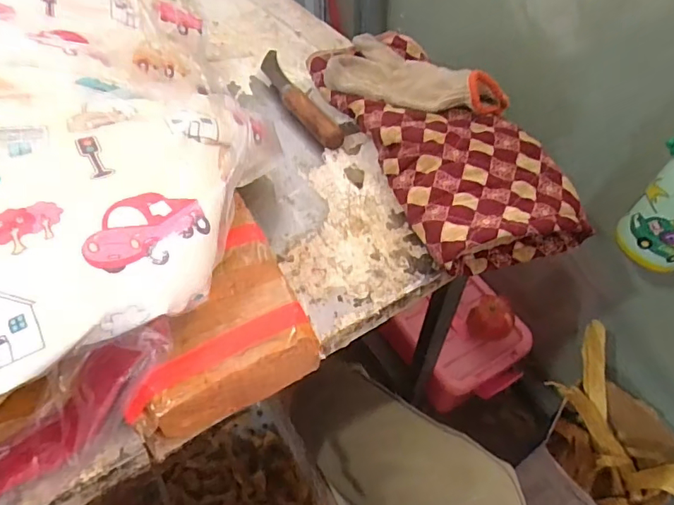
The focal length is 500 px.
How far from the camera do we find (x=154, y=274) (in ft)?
0.94

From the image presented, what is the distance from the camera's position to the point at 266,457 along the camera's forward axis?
0.83m

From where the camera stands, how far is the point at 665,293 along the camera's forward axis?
644mm

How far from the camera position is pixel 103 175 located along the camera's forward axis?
1.033 ft

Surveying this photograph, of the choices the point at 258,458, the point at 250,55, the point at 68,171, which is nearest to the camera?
the point at 68,171

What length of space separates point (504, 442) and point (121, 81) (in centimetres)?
78.8

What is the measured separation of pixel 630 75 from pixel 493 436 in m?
0.61

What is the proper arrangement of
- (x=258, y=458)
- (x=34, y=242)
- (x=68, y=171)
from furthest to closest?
(x=258, y=458), (x=68, y=171), (x=34, y=242)

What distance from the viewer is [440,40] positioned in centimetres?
82.7

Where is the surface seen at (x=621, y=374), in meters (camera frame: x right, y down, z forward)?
(0.441, 0.190, 0.759)

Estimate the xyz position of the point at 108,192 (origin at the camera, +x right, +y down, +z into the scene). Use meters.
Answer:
(-0.138, -0.037, 0.309)

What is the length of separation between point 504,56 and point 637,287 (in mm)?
392

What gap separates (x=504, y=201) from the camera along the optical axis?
41.2cm

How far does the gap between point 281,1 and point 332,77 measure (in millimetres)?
291

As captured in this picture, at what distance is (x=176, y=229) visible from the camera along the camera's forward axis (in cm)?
30.6

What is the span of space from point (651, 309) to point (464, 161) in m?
0.42

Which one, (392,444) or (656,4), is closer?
(392,444)

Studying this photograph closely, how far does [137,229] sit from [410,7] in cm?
72.1

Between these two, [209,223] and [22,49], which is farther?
[22,49]

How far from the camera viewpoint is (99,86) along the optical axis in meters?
0.43

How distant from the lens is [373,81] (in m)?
0.56

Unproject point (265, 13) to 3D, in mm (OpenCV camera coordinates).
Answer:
(-101, -340, 715)
